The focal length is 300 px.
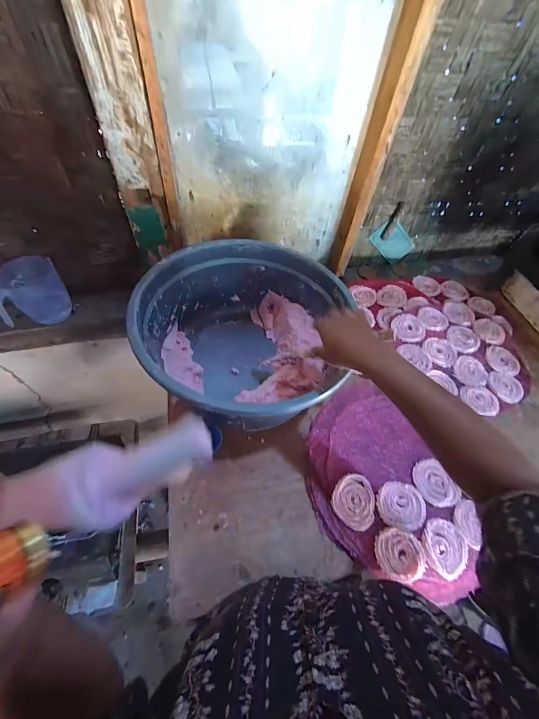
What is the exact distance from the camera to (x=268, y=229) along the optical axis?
2.742 feet

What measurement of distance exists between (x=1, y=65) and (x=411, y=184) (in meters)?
0.924

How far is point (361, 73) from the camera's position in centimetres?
59.1

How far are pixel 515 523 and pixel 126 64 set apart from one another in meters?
0.784

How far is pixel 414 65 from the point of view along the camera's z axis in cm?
54.7

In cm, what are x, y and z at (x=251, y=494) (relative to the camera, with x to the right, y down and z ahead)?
(-3.1, 23.5, 52.8)

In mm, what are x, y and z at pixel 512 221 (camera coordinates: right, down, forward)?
(842, -480, 1049)

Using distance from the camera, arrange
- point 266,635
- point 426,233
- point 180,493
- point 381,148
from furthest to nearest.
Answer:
point 426,233, point 381,148, point 180,493, point 266,635

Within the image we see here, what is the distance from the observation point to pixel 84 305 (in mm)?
893

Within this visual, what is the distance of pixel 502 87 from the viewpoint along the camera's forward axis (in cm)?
70.0

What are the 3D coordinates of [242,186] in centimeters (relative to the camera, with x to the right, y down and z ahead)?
(-6.3, -41.4, 72.3)

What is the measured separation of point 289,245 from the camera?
0.893m

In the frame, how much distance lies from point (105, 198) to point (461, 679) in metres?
0.940

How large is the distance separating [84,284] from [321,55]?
0.781 metres

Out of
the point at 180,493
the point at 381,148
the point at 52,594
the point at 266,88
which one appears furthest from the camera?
the point at 52,594

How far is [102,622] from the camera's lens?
1040mm

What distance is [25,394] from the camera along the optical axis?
40.51 inches

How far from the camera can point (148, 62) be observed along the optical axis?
1.566 feet

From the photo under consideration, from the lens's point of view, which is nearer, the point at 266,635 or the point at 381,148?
the point at 266,635

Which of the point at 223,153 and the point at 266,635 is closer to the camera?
the point at 266,635

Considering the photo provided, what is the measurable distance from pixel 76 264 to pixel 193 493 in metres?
0.707

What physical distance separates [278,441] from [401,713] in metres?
0.403

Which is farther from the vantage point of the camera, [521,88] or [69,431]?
[69,431]
